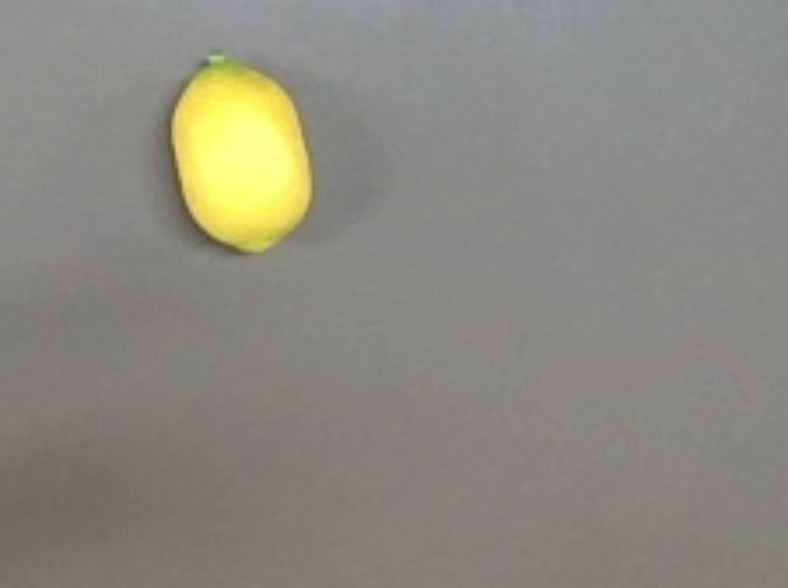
Input: Would a ruler show the lemon as wider than 4 inches?
Output: No
Input: Can u tell how long the lemon is
In inches, please. Just the number.
Output: 3.6
Input: In this picture, how far from the camera is the lemon? In inches, please. Just the number.
Output: 23.7
